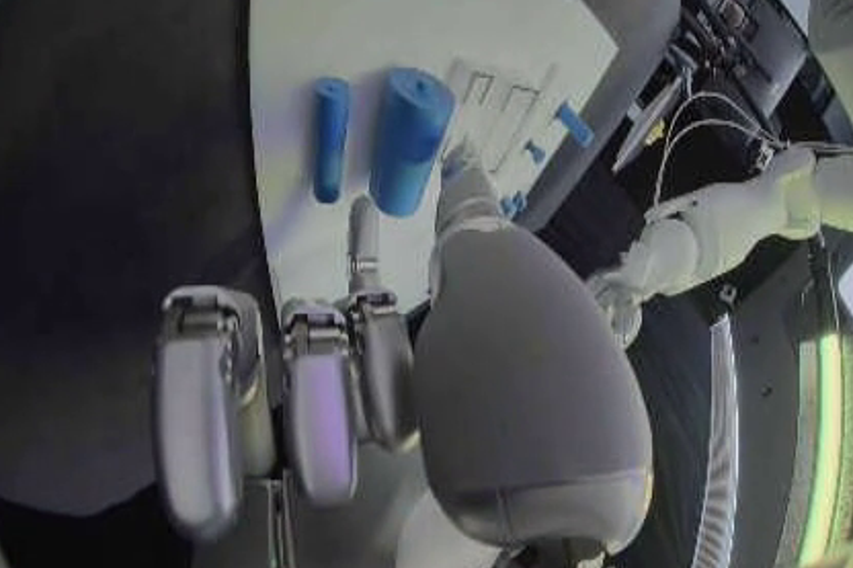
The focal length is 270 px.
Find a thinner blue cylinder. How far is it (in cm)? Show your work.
Position in the image: (329, 136)
Opposite edges: (331, 78), (331, 204)
Size in the image = 204 - 78 = 126 px
Actual size ~ 4.9 cm
Depth = focal length * actual size / size in the image = 270 * 4.9 / 126 = 10.5 cm
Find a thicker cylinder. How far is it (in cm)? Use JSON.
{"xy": [409, 140], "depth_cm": 12.0}
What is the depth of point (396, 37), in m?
0.11
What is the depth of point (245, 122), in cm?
9.2
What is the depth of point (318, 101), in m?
0.09
